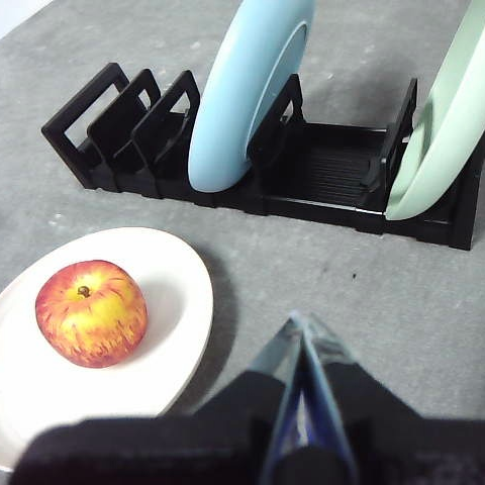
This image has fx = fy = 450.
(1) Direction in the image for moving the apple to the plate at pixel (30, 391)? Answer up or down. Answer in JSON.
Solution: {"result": "down"}
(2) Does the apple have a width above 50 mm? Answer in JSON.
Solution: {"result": true}
